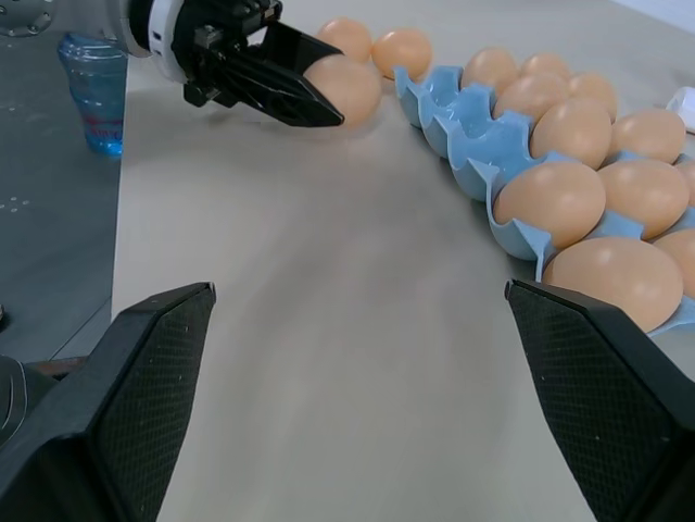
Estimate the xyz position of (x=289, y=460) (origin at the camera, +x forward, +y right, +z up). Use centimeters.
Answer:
(13.7, -1.7, -6.4)

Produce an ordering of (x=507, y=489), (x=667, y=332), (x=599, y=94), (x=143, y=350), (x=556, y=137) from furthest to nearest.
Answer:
(x=599, y=94)
(x=556, y=137)
(x=667, y=332)
(x=507, y=489)
(x=143, y=350)

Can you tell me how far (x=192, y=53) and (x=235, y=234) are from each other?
0.363ft

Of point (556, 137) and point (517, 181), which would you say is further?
point (556, 137)

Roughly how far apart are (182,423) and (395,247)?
5.93 inches

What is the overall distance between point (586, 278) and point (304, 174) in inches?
6.16

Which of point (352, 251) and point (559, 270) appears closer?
point (559, 270)

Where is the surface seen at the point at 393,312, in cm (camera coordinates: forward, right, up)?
(18.6, 2.2, -2.3)

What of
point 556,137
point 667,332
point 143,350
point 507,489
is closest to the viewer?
point 143,350

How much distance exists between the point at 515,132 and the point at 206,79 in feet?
0.593

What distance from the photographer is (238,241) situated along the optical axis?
206 mm

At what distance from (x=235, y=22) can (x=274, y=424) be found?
0.689 ft

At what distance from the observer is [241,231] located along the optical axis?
8.36 inches

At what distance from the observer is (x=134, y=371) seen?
0.207ft

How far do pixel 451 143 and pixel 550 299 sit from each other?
0.168 metres

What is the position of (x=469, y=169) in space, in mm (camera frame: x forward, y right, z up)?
(221, 65, 46)

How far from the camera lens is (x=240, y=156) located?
260 millimetres

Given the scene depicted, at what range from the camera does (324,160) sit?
0.267m

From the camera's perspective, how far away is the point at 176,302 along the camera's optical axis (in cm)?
8.2

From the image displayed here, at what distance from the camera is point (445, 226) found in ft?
0.767

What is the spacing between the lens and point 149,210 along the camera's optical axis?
21.5cm

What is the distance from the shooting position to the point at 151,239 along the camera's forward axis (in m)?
0.201

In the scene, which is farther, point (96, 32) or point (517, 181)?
point (96, 32)
